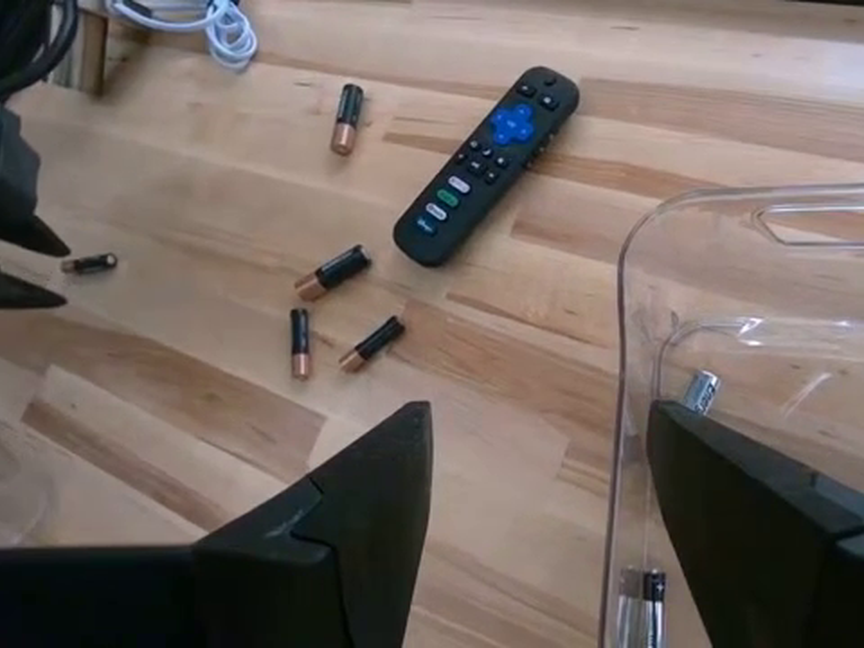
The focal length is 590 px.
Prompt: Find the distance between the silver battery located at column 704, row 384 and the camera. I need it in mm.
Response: The camera is 286 mm from the silver battery located at column 704, row 384.

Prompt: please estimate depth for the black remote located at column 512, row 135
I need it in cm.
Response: Around 34.1 cm.

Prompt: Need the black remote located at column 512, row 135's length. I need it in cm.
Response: I'd guess 14.1 cm.

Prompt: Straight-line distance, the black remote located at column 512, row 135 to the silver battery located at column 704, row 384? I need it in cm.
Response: Approximately 17.6 cm.

